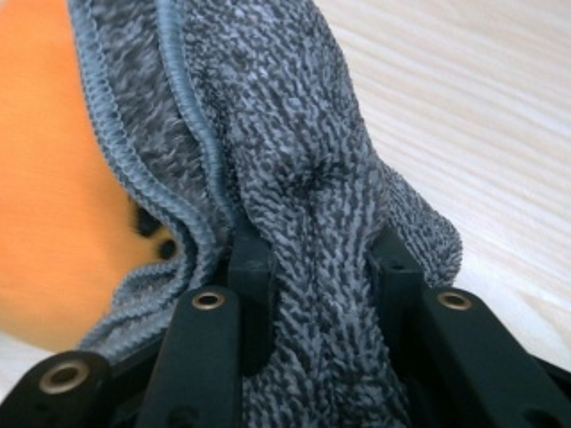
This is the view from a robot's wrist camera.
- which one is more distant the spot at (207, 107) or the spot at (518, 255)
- The spot at (518, 255), it's more distant.
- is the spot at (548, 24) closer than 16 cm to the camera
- no
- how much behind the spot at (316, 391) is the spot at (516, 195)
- Around 13.5 cm deeper.
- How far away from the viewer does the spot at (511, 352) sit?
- Close to 5.9 cm.
